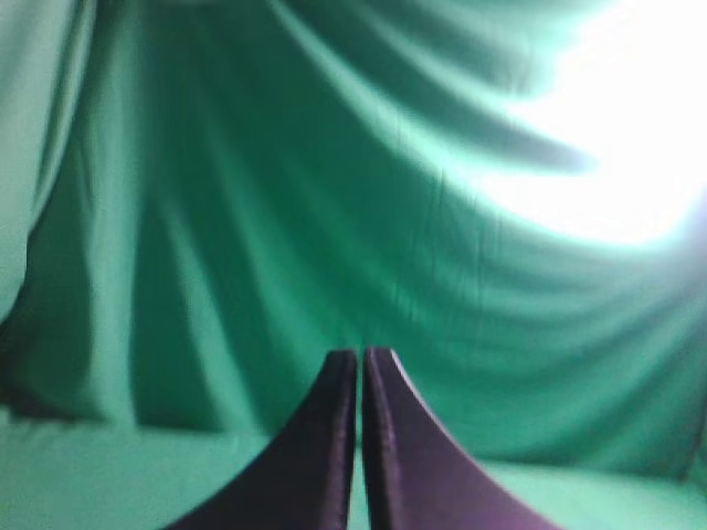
range to the point at (x=257, y=48) (cm): 52
the point at (x=337, y=239) depth from viewpoint (cm): 59
the point at (x=211, y=161) depth value (cm): 56
the point at (x=563, y=85)/the point at (x=412, y=441) farther from lens: point at (x=563, y=85)
further back: the point at (x=378, y=426) or the point at (x=115, y=142): point at (x=115, y=142)
